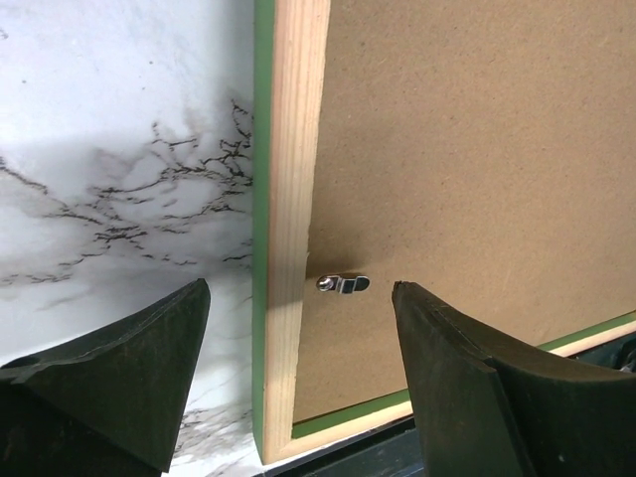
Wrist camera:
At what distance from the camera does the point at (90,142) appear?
about 11.2 cm

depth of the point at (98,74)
about 10.4 cm

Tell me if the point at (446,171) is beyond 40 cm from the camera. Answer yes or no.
no

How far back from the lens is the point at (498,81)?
about 15.6 cm

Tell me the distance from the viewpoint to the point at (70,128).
about 10.8 cm

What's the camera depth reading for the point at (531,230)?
about 21.2 cm

